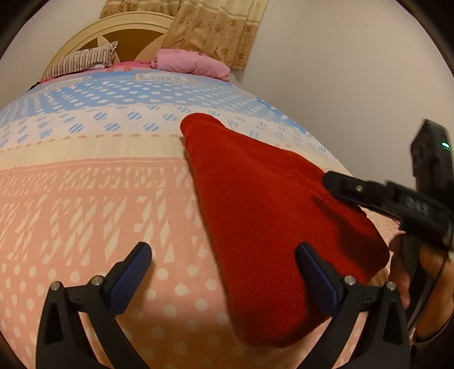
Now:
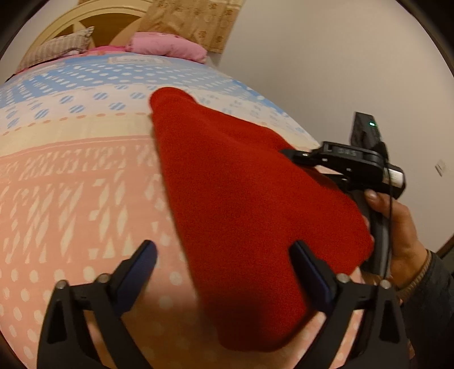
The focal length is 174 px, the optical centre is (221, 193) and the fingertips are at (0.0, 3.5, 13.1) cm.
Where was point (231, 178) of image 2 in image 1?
[255, 198]
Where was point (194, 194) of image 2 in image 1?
[225, 213]
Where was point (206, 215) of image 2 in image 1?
[235, 231]
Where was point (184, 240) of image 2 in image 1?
[218, 252]
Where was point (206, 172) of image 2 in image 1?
[235, 194]
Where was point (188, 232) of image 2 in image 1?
[220, 246]
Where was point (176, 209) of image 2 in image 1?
[211, 226]
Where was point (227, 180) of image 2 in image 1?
[252, 200]
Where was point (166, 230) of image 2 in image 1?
[204, 244]
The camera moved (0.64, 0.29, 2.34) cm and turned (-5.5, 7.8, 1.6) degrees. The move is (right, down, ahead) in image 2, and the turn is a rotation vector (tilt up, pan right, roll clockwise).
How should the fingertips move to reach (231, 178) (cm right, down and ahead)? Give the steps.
Match in image 1: (255, 198)
Lens distortion: small
Corrected for the turn = (255, 198) rotated by (5.5, -7.8, -1.6) degrees = (231, 181)
Disparity in y = 181 - 178 = 3 px, too small to triangulate
Depth by eye ≈ 11.5 cm
Right of the camera = (x - centre x) × depth / focal length = (231 - 221) × 11.5 / 174 = 0.7 cm
Down from the camera = (y - centre y) × depth / focal length = (178 - 193) × 11.5 / 174 = -1.0 cm
From the fingertips = (right, down, depth) - fingertips = (0.7, -1.0, 11.5) - (0.0, 3.5, 13.1) = (0.7, -4.5, -1.6) cm
If I closed now, would that point be between the fingertips? no
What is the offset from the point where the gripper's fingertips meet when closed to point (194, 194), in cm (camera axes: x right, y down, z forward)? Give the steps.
Match in image 1: (225, 213)
Lens distortion: small
Corrected for the turn = (225, 213) rotated by (5.5, -7.8, -1.6) degrees = (202, 196)
Disparity in x = 202 - 194 = 8 px, too small to triangulate
Depth by eye ≈ 11.9 cm
Right of the camera = (x - centre x) × depth / focal length = (194 - 221) × 11.9 / 174 = -1.8 cm
Down from the camera = (y - centre y) × depth / focal length = (194 - 193) × 11.9 / 174 = 0.1 cm
From the fingertips = (right, down, depth) - fingertips = (-1.8, 0.1, 11.9) - (0.0, 3.5, 13.1) = (-1.8, -3.4, -1.2) cm
If I closed now, would that point be between the fingertips? no
